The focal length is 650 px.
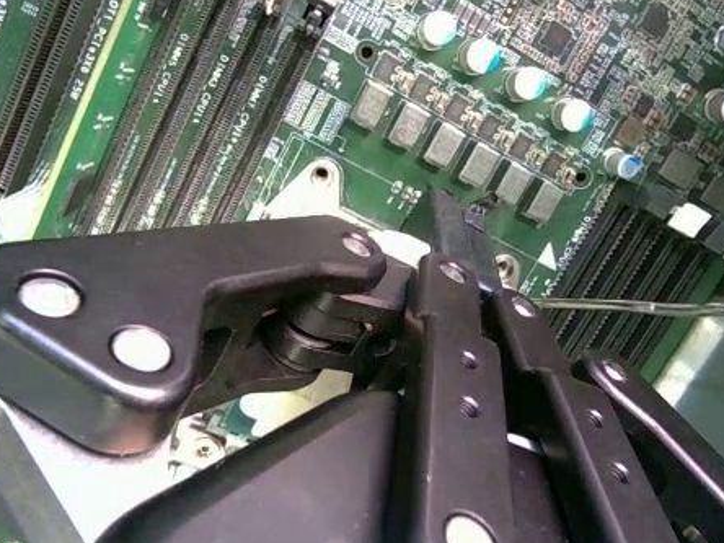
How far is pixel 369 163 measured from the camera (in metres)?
0.165

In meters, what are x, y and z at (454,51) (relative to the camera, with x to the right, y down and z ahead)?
(0.023, -0.054, 0.158)

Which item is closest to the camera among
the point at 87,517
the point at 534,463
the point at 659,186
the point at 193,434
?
the point at 87,517

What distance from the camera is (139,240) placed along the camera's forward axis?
0.276 ft

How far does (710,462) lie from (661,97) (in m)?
0.105

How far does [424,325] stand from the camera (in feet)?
0.315

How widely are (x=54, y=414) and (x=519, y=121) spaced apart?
13.4 cm

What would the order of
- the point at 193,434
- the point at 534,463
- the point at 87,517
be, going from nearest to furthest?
the point at 87,517 → the point at 534,463 → the point at 193,434

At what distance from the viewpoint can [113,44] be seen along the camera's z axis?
5.90 inches

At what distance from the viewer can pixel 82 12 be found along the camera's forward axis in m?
0.142

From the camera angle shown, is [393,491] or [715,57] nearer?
[393,491]

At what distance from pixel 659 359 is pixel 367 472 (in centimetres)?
14.9

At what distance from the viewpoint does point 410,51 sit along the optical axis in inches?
6.20

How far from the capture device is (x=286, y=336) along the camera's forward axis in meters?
0.108

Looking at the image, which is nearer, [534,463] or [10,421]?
[10,421]

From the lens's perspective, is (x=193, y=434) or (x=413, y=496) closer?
(x=413, y=496)

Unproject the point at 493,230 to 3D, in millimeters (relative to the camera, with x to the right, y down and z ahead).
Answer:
(36, -11, 173)

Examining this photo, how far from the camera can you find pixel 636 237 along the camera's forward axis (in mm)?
176

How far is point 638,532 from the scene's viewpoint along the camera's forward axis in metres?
0.072

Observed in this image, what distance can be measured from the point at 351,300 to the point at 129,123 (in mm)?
81

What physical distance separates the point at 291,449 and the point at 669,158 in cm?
14.4

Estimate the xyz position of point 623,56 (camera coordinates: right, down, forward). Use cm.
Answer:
(6.8, -5.6, 16.3)
